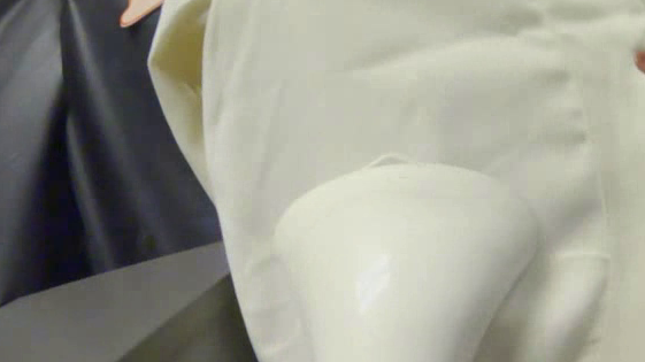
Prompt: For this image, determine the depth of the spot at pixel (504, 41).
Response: roughly 15.0 centimeters

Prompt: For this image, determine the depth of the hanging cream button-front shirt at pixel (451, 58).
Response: roughly 15.6 centimeters

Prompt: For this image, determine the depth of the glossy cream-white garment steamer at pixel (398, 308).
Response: roughly 10.7 centimeters

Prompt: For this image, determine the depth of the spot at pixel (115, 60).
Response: roughly 61.5 centimeters

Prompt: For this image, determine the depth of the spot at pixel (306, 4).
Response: roughly 17.8 centimeters

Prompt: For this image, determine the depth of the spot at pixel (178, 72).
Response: roughly 20.5 centimeters

